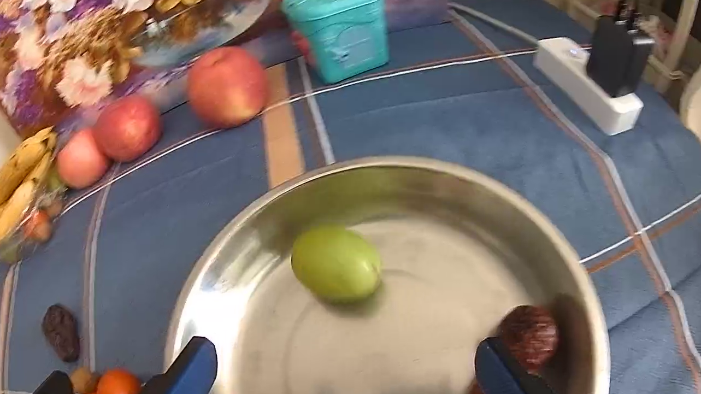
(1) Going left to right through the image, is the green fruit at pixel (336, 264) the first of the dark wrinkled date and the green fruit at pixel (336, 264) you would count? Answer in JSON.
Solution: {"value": "yes"}
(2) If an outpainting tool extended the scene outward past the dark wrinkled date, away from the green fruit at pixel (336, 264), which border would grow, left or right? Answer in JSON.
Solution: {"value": "right"}
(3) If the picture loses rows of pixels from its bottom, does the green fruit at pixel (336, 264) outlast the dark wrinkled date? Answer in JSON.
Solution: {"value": "yes"}
